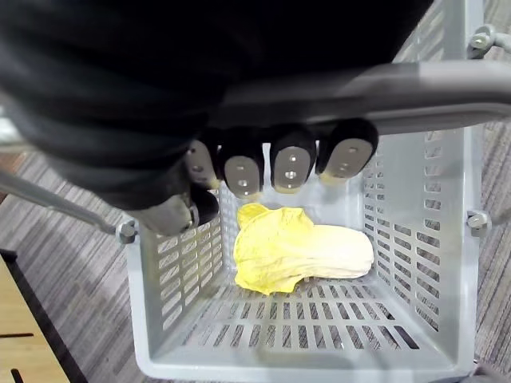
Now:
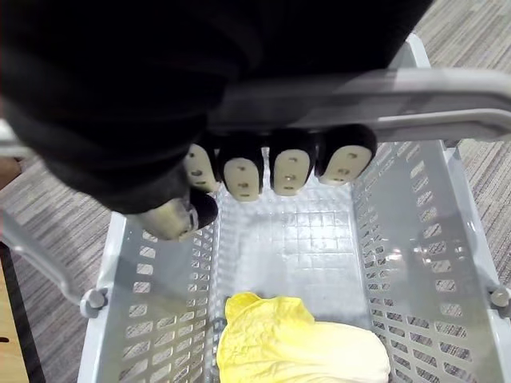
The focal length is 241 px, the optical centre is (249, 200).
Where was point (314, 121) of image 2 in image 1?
on the gripper
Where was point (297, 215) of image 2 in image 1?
hidden
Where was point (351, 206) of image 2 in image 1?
hidden
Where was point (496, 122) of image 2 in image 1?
on the gripper
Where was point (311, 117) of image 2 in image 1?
on the gripper
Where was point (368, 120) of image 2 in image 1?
on the gripper
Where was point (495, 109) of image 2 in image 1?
on the gripper
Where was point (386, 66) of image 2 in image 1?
on the gripper
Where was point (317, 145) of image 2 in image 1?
on the gripper
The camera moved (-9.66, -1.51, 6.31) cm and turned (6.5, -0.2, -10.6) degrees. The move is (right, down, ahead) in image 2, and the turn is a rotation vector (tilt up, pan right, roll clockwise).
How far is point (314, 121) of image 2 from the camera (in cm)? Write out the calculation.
Match in image 1: it moves with the camera, so can't triangulate
Estimated depth ~ 7.8 cm
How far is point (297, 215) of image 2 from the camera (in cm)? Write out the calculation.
Match in image 1: hidden, so can't triangulate
Estimated depth ~ 35.5 cm
